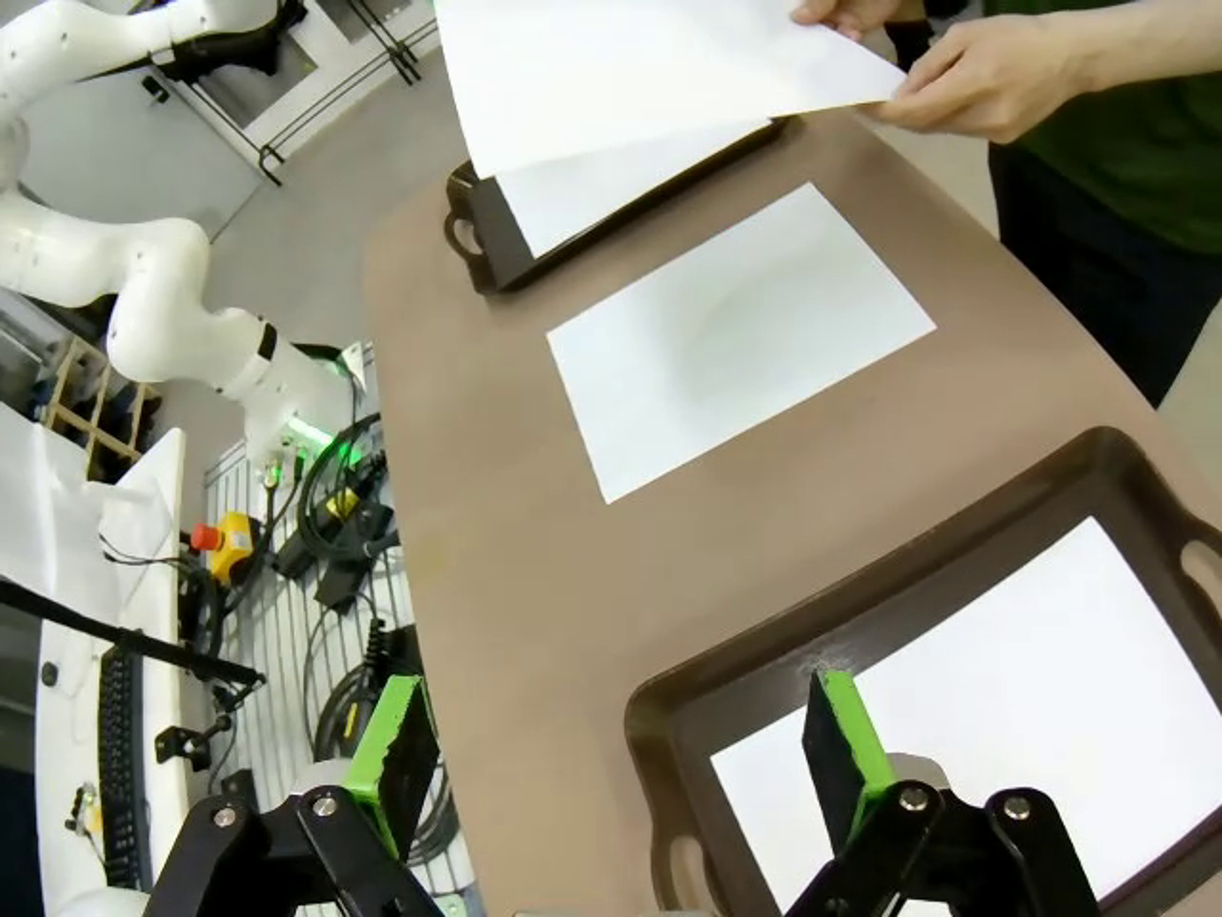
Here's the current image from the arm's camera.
- How long is the sheet at <770, 314> in mm? Digits only.
= 297
- I'd like the distance from the camera to the sheet at <770, 314>. Answer in mm. Digits only.
= 560
